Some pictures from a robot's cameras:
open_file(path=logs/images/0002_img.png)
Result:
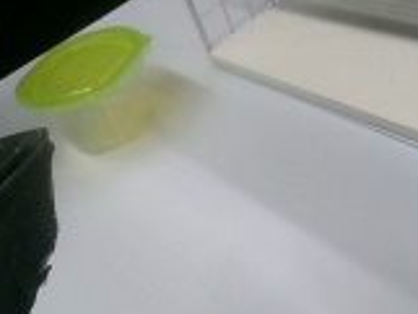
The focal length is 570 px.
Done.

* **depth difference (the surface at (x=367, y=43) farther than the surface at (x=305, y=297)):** 120 mm
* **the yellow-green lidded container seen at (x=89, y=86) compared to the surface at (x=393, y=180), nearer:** the surface at (x=393, y=180)
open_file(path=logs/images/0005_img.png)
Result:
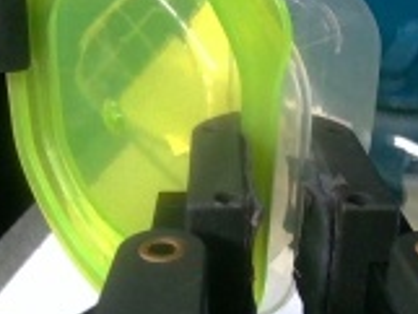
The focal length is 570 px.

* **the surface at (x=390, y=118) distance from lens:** 190 mm
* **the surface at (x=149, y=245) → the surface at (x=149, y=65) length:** 57 mm
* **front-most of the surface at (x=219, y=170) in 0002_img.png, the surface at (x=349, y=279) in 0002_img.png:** the surface at (x=349, y=279) in 0002_img.png
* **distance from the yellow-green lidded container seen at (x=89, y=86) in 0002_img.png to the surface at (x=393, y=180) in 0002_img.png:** 219 mm
